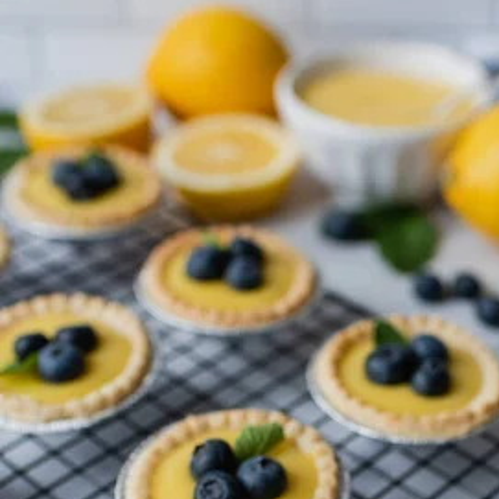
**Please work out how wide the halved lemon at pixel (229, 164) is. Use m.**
0.065

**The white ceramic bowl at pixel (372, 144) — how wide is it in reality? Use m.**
0.089

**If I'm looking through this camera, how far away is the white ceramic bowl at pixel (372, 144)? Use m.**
0.701

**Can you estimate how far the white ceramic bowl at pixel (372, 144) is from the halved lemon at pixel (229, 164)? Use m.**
0.069

